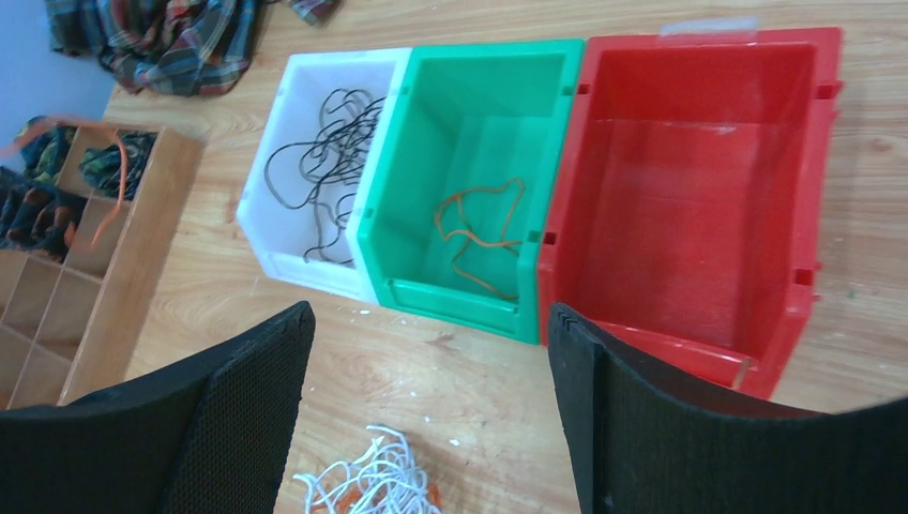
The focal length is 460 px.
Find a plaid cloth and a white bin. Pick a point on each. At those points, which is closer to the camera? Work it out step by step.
Plaid cloth: pixel (171, 45), depth ≈ 54.9 cm
White bin: pixel (282, 229), depth ≈ 38.8 cm
Compare the depths: 38.8 < 54.9
Closer to the camera: white bin
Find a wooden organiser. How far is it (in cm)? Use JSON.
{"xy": [74, 304], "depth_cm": 50.8}
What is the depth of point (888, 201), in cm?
25.4
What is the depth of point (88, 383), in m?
0.458
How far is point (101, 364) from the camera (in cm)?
46.6
